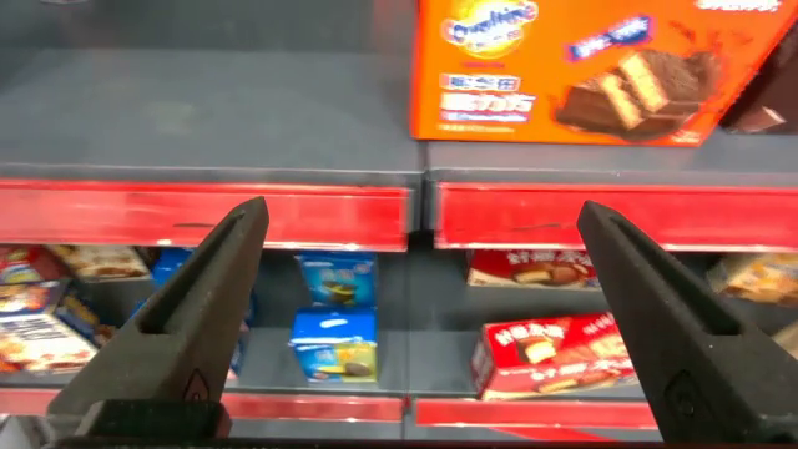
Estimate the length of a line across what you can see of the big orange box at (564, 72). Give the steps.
True span ≈ 17.5 cm
Edge pixels: (415, 72), (753, 72)
Apparent span = 753 - 415 = 338 px
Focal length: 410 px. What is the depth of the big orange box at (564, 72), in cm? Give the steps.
Depth = focal length × true span / apparent span = 410 × 17.5 / 338 = 21.2 cm
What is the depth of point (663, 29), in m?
0.19
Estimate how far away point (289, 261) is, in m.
0.68
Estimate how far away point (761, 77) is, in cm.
23.1
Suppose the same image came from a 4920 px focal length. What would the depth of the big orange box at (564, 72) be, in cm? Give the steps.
Depth = focal length × true span / apparent span = 4920 × 17.5 / 338 = 254.7 cm
